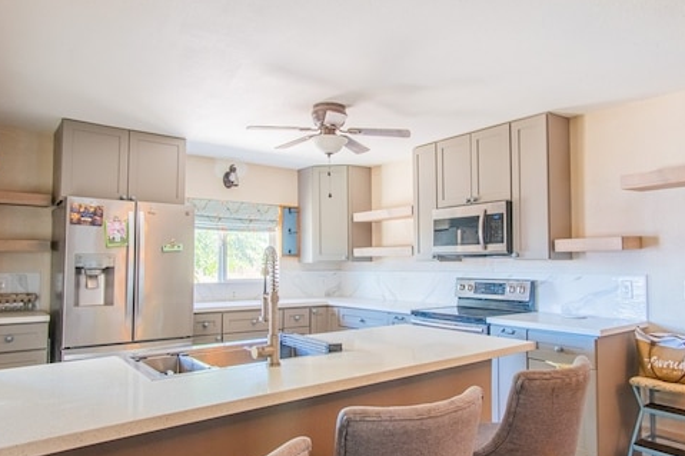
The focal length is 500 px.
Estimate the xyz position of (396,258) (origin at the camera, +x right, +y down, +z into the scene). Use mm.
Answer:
(560, 310, 5029)

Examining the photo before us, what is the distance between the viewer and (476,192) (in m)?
3.89

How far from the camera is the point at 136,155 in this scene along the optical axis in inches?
157

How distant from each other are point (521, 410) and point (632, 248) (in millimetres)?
2083

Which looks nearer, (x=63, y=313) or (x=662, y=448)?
(x=662, y=448)

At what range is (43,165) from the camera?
13.2 feet

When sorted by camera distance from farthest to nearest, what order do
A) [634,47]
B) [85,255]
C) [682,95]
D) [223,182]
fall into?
[223,182]
[85,255]
[682,95]
[634,47]

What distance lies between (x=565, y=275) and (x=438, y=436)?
9.02ft

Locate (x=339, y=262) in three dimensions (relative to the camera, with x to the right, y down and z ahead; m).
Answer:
(-0.02, 0.40, 5.64)

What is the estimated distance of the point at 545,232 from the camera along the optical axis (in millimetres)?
3388

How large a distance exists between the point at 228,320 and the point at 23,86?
7.31 feet

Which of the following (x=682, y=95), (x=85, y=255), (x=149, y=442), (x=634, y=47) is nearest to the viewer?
(x=149, y=442)

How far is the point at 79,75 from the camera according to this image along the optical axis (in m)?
2.86

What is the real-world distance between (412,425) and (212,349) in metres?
1.21

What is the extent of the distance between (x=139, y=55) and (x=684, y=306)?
338 cm

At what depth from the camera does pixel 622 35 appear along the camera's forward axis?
2263mm

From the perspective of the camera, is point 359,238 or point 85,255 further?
point 359,238

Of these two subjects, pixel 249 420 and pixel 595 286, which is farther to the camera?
pixel 595 286

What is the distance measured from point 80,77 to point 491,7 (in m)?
2.23

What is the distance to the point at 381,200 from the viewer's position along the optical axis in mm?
5272

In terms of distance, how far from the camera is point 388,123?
12.2 feet

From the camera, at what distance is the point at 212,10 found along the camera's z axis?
2.15 metres

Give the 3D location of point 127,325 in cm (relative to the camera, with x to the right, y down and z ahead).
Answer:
(-155, 71, 366)
